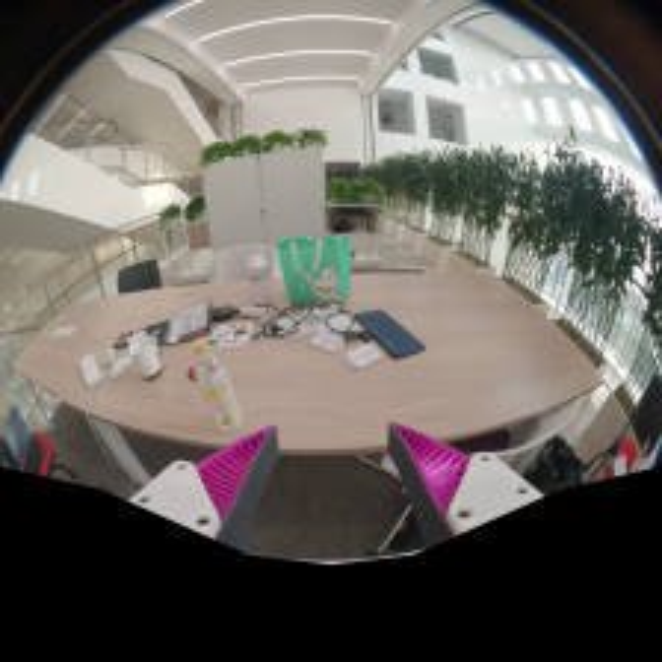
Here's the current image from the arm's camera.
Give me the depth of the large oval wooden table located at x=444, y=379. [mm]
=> 630 mm
